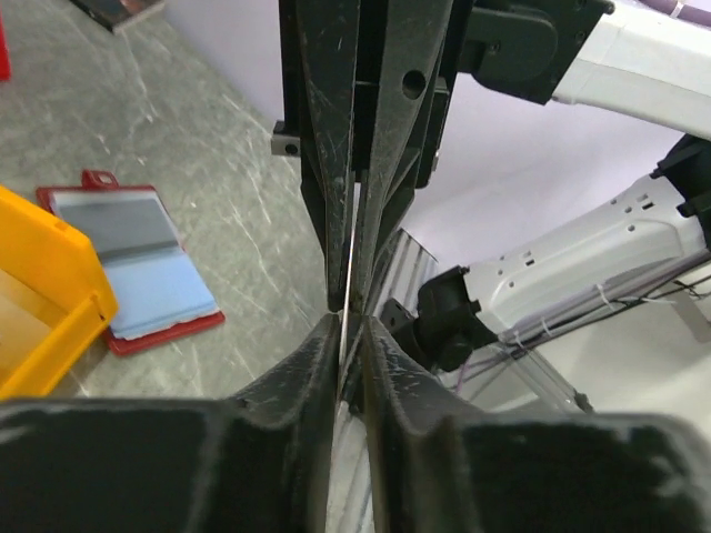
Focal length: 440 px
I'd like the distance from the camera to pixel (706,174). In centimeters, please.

34 cm

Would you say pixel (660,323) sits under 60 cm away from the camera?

No

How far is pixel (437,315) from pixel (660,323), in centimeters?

70 cm

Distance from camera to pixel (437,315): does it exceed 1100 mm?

No

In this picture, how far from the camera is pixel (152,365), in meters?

0.34 m

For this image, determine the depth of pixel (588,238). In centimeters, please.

38 cm

